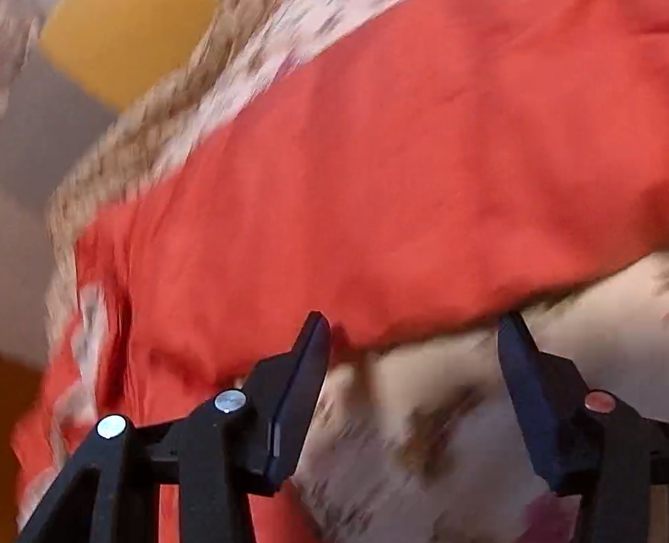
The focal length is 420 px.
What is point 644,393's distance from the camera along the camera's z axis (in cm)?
9.3

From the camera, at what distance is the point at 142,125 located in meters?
0.828

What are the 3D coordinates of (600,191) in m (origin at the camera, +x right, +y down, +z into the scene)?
(0.075, -0.022, 0.100)

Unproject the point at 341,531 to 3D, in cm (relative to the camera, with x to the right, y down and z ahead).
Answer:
(-0.2, 10.5, 14.4)

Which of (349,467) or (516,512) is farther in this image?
(349,467)

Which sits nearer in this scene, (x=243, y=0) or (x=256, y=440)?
(x=256, y=440)

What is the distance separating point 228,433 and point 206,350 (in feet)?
0.372

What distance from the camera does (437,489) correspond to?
12.7 centimetres

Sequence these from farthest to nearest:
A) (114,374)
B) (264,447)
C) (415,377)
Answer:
(114,374), (415,377), (264,447)

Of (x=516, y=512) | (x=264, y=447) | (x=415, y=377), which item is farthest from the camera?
(x=415, y=377)

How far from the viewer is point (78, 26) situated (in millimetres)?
726

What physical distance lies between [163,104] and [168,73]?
91 mm

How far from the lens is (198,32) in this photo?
2.619ft

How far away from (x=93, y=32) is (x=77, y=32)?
0.155 feet

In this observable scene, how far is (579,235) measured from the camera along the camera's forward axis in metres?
0.107

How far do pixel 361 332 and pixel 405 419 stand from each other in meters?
0.037

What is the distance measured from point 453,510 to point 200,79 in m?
0.887

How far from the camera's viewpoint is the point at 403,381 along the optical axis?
15.5 centimetres

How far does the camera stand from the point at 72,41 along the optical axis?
0.740 metres

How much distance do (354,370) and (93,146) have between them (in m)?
0.982

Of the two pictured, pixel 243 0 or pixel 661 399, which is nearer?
pixel 661 399

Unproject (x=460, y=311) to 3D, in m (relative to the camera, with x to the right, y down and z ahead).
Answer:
(0.039, 0.013, 0.128)

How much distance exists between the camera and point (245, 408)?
0.259 feet
